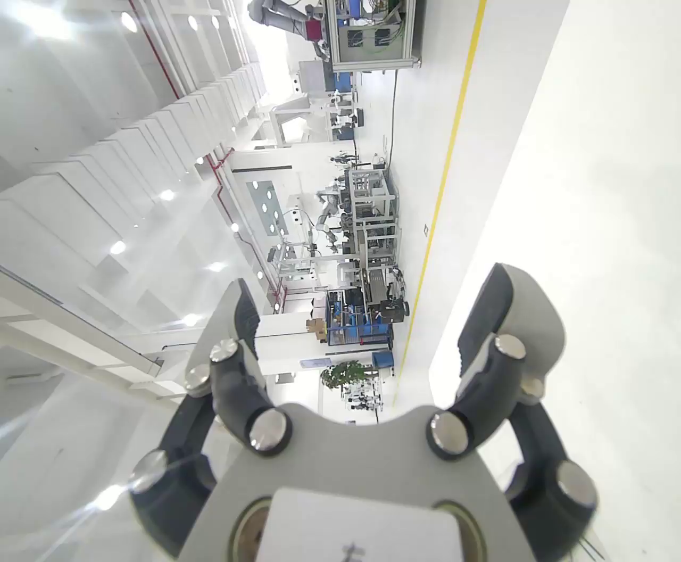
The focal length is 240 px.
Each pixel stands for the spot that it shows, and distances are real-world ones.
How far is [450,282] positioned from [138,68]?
7.15m

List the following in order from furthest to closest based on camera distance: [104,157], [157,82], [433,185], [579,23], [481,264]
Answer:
[157,82]
[104,157]
[433,185]
[481,264]
[579,23]

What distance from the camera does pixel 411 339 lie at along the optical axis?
4.16 metres

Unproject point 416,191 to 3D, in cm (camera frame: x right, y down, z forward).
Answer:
(69.9, -88.9, 296.7)

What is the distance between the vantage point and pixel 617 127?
0.606ft

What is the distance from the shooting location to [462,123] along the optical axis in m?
1.71

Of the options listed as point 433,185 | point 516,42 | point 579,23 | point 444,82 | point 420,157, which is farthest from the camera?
point 420,157

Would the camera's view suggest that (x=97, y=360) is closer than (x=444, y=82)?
No

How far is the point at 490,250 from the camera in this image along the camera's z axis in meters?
0.37

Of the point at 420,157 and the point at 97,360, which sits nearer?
the point at 420,157

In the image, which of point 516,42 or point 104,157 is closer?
point 516,42

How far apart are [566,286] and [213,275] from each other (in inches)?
260.97

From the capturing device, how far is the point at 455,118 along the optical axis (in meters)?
1.78

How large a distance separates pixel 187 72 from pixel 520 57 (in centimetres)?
715.3

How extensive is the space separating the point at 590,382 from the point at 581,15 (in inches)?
13.21

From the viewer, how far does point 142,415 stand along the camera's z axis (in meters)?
4.43

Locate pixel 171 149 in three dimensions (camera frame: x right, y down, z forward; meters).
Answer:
(-3.249, -1.947, 4.069)

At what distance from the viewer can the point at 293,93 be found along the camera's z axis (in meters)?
7.29

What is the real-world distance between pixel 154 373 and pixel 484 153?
18.077ft

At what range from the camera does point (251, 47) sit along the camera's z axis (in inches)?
268.69

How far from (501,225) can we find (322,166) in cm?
750.7

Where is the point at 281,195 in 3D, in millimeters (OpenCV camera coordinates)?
(-2459, -2072, 7287)

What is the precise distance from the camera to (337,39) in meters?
2.38
